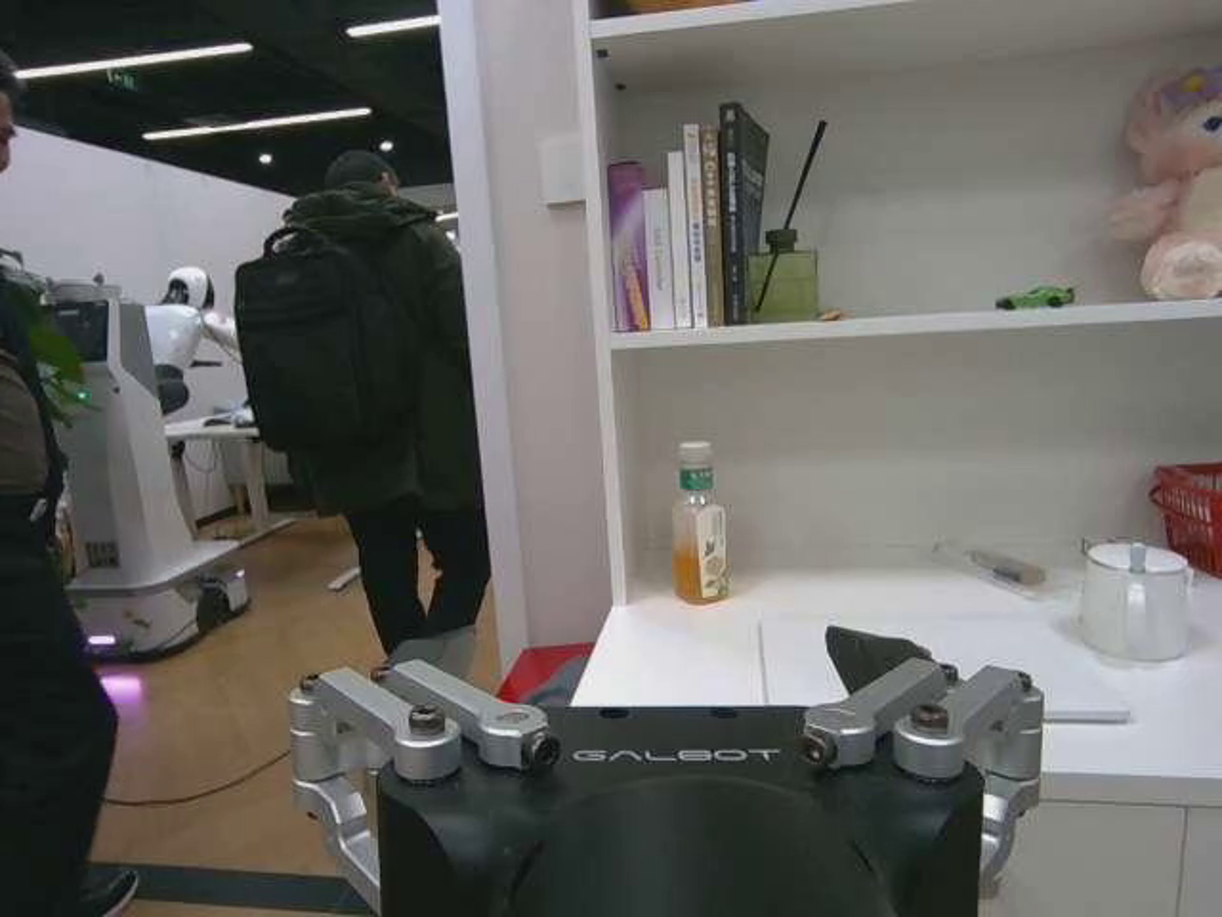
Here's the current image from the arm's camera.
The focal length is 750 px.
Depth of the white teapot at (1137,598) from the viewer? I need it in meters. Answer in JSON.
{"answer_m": 0.73}

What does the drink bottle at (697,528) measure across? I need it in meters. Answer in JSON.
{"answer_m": 0.07}

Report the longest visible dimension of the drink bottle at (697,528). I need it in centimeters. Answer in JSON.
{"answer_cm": 20}

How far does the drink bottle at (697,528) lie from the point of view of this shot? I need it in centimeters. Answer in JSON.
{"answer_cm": 93}

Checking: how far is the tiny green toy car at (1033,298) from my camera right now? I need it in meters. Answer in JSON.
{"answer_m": 0.86}

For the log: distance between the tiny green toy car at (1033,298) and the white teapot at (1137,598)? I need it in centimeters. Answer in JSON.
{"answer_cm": 35}

